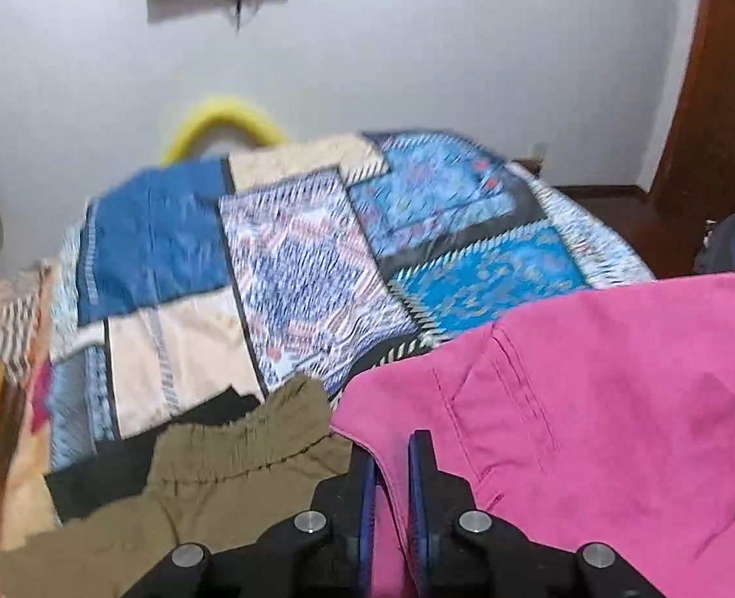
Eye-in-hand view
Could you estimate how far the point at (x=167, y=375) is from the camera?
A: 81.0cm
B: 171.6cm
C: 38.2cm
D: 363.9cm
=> C
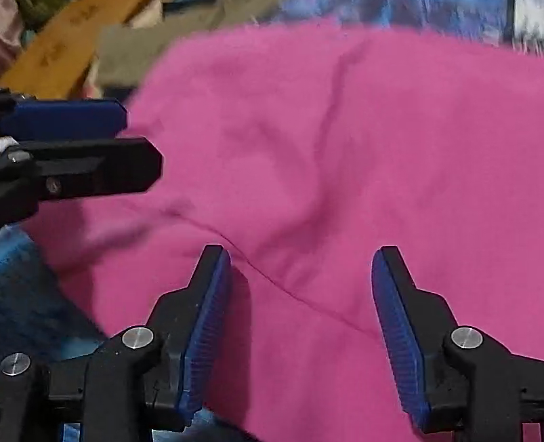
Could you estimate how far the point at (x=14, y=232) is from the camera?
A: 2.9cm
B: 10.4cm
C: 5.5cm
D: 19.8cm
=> D
